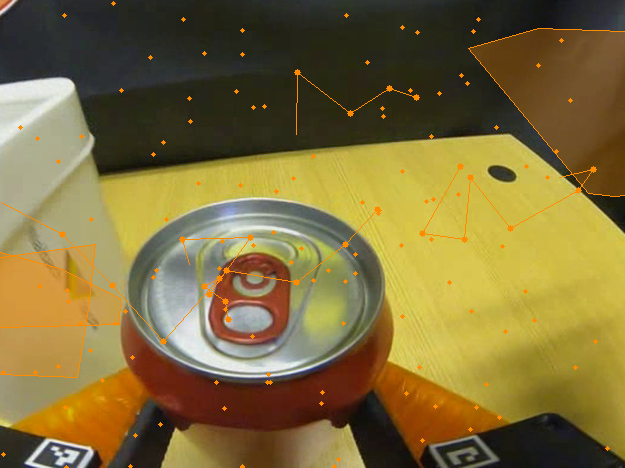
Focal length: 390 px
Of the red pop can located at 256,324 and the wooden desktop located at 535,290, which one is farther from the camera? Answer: the wooden desktop
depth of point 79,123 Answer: 18.3 cm
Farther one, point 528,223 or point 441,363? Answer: point 528,223
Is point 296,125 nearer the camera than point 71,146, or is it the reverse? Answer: point 71,146
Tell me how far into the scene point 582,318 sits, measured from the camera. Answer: 38.3 cm
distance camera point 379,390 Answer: 11.4 cm
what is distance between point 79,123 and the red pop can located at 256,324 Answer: 18.4 cm
